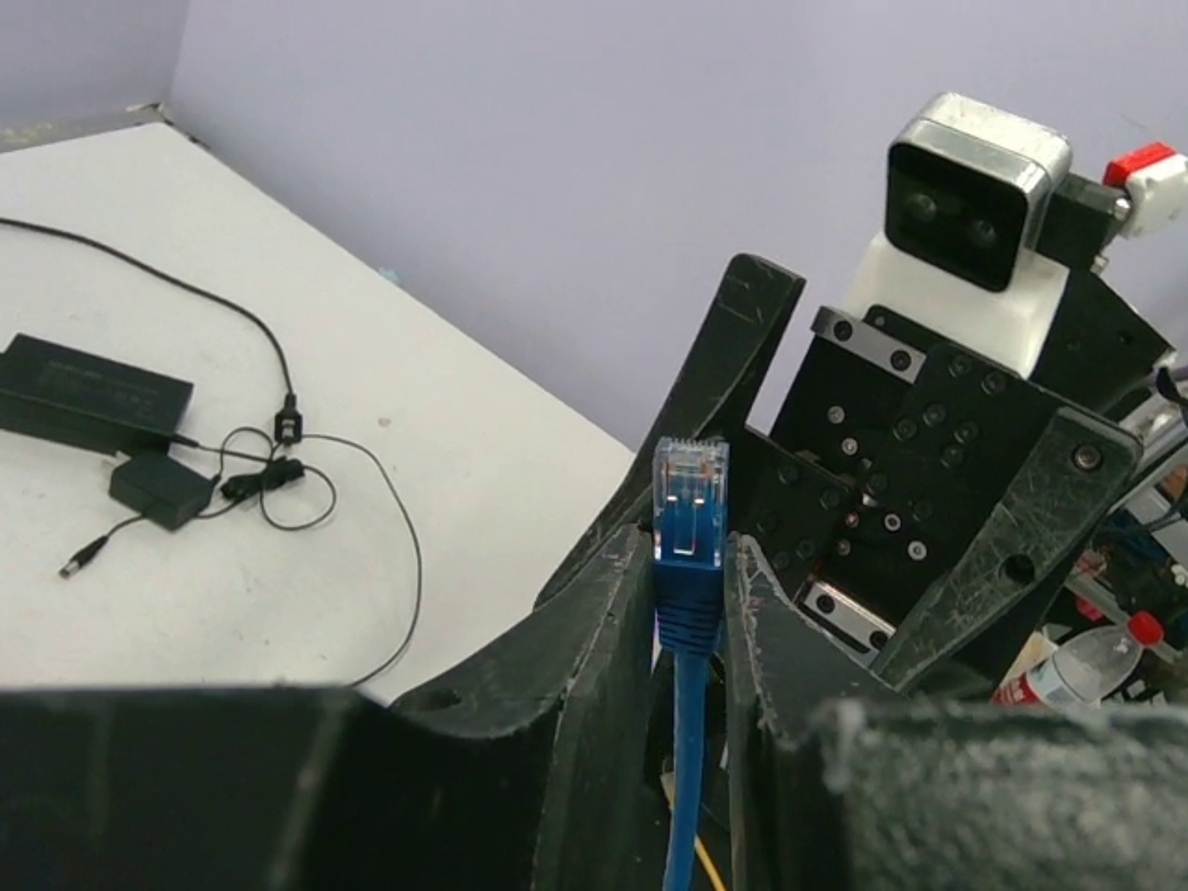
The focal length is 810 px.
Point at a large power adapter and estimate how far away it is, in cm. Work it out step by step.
Pixel: (67, 398)
Edges: (71, 444), (95, 356)
Apparent span = √((95 - 71)² + (444 - 356)²) = 91 px
True span ≈ 6.2 cm
Distance from the camera = focal length · true span / apparent span = 810 · 6.2 / 91 = 55.2 cm
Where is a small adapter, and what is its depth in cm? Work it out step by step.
Pixel: (154, 483)
Edges: (146, 514), (175, 460)
Apparent span = √((175 - 146)² + (514 - 460)²) = 61 px
True span ≈ 4.0 cm
Distance from the camera = focal length · true span / apparent span = 810 · 4.0 / 61 = 53.1 cm
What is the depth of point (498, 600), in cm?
65.8
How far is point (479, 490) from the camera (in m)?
0.726
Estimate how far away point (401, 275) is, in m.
0.897
